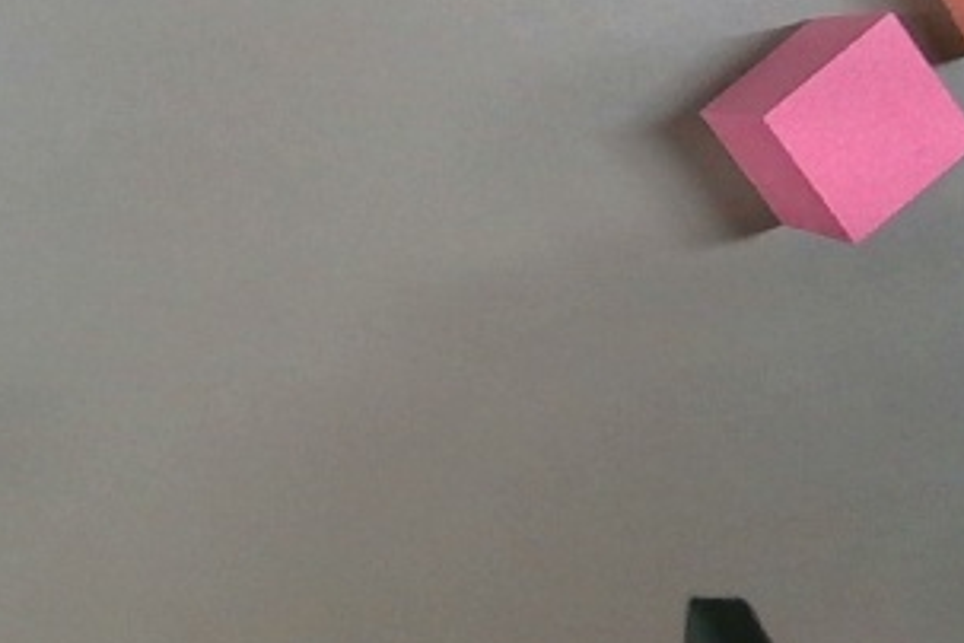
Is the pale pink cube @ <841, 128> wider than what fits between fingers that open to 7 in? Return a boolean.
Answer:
False
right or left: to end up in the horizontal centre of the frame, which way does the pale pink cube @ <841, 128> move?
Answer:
left
